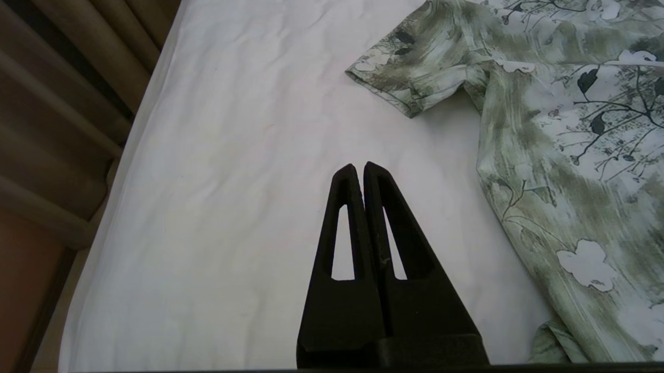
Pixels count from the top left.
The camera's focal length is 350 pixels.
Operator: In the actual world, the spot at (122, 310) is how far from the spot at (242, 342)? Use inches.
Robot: About 5.2 inches.
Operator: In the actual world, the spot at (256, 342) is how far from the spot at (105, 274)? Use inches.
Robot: About 7.4 inches.
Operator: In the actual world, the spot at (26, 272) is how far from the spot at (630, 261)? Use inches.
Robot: About 54.9 inches.
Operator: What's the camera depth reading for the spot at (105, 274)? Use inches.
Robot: About 13.9 inches.
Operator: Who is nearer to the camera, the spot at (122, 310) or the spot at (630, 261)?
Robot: The spot at (630, 261).
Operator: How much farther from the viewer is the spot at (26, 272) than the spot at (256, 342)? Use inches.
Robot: About 28.9 inches.
